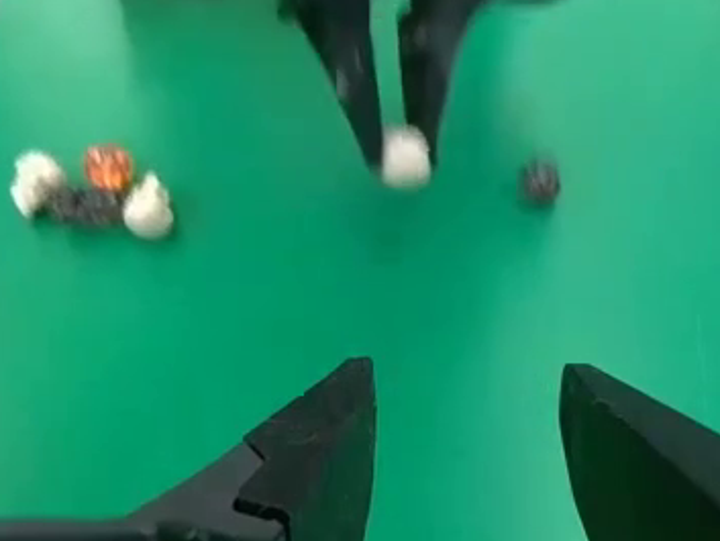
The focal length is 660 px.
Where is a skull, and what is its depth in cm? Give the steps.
Position in the image: (402, 158)
Endpoints: (405, 125), (405, 188)
Apparent span = 188 − 125 = 63 px
True span ≈ 2.7 cm
Depth = focal length × true span ÷ apparent span = 660 × 2.7 ÷ 63 = 28.3 cm
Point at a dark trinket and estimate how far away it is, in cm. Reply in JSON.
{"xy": [539, 180], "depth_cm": 32.0}
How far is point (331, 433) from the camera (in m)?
0.077
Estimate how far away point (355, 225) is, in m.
0.324
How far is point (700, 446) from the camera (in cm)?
7.3
